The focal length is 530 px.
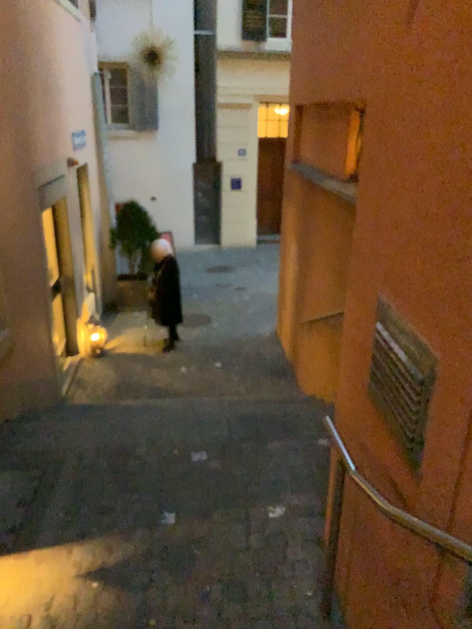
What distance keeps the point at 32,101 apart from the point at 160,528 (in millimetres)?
3896

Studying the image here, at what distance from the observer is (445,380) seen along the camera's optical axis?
1.29 metres

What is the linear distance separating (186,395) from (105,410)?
2.16ft

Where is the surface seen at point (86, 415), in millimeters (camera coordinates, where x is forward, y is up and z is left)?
(3986, -811, 1122)

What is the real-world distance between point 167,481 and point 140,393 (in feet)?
4.27

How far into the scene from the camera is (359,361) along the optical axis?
6.88 ft

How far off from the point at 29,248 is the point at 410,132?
3.89m

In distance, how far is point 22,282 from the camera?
452 cm

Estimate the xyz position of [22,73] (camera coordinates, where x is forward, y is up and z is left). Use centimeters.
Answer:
(453, 201, 182)

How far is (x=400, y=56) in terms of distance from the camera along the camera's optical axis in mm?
1608

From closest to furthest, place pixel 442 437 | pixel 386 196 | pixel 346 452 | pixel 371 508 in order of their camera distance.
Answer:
1. pixel 442 437
2. pixel 386 196
3. pixel 371 508
4. pixel 346 452

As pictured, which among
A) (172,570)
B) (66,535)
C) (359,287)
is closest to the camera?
(359,287)

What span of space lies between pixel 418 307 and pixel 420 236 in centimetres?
19

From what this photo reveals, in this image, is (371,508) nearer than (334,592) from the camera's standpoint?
Yes

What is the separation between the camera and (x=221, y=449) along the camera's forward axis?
353 centimetres

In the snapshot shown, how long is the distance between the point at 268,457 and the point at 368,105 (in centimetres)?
232

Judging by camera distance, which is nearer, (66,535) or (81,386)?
(66,535)

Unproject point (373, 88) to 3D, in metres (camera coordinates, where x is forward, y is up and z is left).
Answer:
(1.81, 0.75, -0.47)

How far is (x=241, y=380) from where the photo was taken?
4.60 m

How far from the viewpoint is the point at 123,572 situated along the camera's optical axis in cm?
250

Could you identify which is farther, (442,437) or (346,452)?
(346,452)

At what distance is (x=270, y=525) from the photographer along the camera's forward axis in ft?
9.21

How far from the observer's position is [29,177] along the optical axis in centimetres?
471
